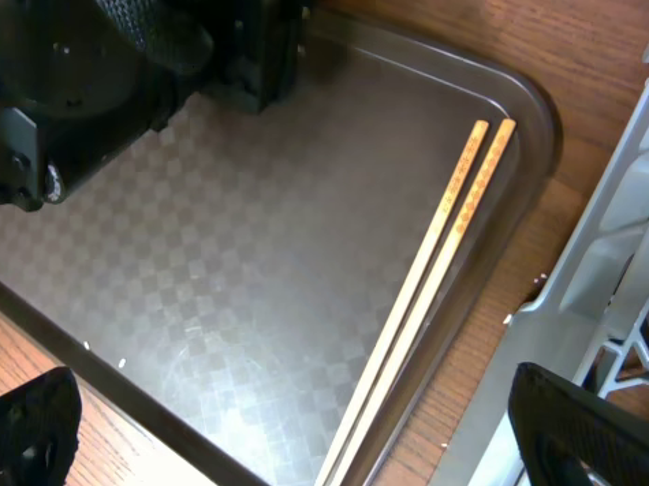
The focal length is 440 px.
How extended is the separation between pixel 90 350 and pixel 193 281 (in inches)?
3.67

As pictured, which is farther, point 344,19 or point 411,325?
point 344,19

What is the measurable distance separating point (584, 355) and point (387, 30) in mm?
222

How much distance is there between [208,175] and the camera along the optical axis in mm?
302

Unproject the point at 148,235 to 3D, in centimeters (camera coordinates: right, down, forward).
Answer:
(-12.5, -0.5, 30.5)

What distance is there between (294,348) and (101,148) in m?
0.168

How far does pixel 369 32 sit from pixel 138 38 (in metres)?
0.207

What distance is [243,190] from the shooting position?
296mm

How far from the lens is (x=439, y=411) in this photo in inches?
10.29

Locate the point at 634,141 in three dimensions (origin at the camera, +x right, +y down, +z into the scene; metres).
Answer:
(0.139, -0.046, 0.211)

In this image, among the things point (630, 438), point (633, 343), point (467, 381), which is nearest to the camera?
point (630, 438)

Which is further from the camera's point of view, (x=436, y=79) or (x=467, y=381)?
(x=436, y=79)

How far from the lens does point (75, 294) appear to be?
0.310 metres

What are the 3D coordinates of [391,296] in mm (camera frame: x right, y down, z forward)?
(39, 32, 270)

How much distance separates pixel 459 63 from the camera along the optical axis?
276 mm

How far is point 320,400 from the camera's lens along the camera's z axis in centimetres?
27.1

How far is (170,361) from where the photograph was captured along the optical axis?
29.1 cm

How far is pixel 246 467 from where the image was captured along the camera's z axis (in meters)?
0.274

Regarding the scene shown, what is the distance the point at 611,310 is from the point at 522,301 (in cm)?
9.8

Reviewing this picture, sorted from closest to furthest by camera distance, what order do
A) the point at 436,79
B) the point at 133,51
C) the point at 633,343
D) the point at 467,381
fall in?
the point at 133,51
the point at 633,343
the point at 467,381
the point at 436,79

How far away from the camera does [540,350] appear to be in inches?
8.05

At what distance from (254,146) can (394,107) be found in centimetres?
9.4

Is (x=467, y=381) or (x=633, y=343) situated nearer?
(x=633, y=343)
